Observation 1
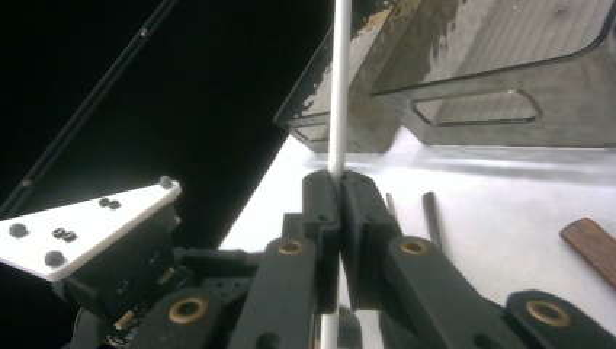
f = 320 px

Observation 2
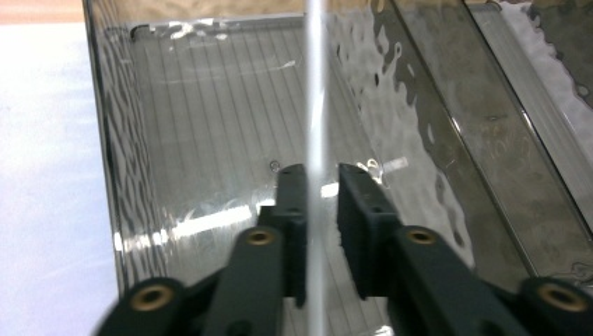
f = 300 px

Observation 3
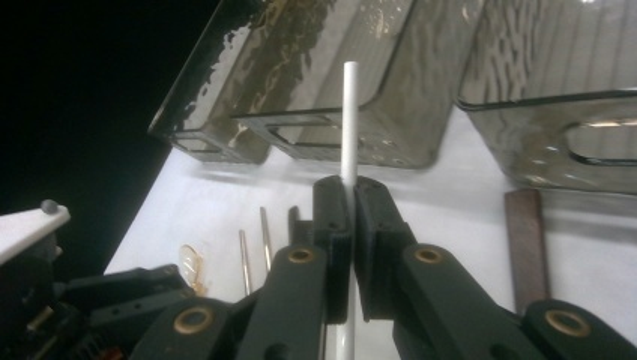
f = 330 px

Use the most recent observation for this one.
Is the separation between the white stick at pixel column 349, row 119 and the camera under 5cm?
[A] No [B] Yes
[A]
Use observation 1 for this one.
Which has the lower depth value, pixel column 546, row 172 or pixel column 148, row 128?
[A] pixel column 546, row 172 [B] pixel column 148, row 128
[A]
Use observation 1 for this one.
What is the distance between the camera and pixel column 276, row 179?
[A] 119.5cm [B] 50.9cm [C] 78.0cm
[B]
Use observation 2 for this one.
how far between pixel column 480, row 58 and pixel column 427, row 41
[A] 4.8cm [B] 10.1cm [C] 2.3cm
[A]
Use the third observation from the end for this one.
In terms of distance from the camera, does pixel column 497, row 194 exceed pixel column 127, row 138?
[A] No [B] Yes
[A]
